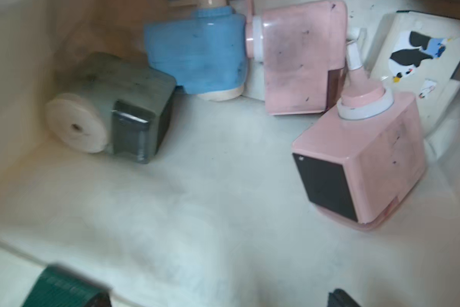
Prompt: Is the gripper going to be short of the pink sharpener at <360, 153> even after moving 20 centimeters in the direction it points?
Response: No

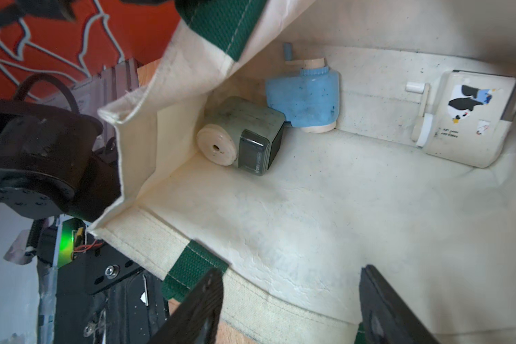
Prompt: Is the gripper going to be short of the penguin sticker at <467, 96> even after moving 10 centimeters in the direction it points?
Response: Yes

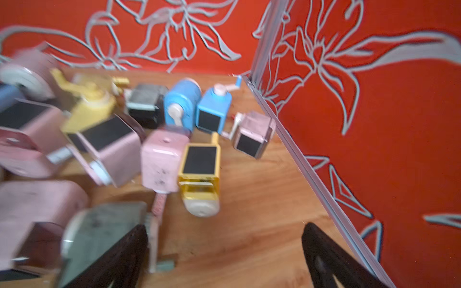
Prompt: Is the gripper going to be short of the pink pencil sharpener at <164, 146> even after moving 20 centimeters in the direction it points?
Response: No

